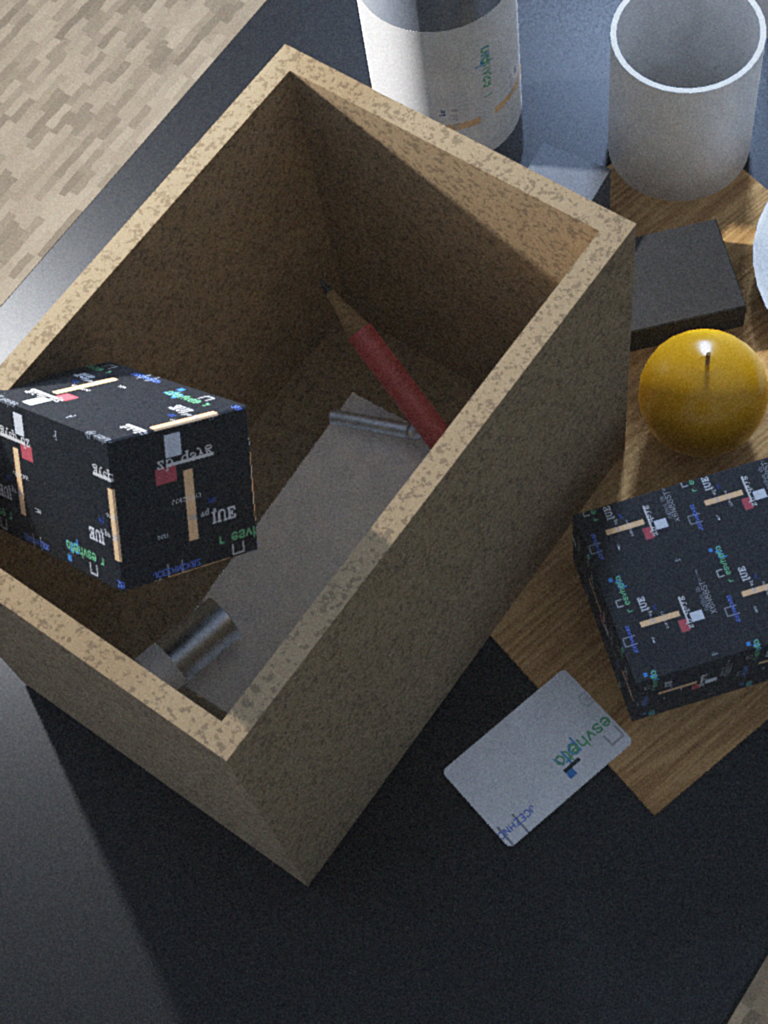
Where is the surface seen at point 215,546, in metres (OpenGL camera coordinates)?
(-0.071, -0.015, -0.710)

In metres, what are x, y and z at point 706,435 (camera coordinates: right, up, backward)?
(0.172, 0.041, -0.895)

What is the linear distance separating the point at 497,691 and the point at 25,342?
0.31 metres

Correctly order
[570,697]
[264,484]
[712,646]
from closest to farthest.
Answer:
1. [712,646]
2. [570,697]
3. [264,484]

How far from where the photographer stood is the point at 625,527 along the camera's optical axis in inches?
34.00

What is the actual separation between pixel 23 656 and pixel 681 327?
414 mm

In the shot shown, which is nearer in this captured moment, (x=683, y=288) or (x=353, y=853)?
(x=353, y=853)

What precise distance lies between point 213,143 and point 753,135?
394 millimetres

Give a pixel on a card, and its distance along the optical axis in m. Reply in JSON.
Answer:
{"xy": [537, 757], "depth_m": 0.875}

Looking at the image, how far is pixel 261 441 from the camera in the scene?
0.97 metres

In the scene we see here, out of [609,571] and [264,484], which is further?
[264,484]

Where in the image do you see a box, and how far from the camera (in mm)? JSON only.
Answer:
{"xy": [125, 473], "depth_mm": 673}

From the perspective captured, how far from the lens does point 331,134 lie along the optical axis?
2.737 feet

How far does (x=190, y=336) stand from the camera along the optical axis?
33.88 inches

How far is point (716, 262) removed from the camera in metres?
0.97

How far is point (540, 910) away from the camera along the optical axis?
2.771ft

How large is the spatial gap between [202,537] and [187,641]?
152mm

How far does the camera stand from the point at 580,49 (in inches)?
42.32

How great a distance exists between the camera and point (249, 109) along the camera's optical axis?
0.80m
